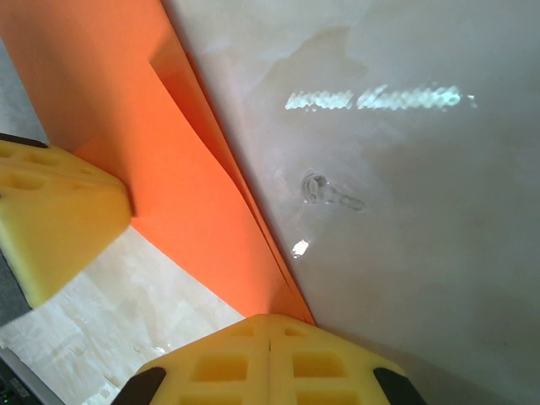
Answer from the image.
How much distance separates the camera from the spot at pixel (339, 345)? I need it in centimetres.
7.2 centimetres
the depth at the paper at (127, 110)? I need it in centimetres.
9.8 centimetres
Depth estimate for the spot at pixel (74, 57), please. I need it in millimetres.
106 millimetres
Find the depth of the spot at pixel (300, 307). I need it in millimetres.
84 millimetres
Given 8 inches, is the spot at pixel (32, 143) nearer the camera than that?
yes
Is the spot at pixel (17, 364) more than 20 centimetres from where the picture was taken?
yes
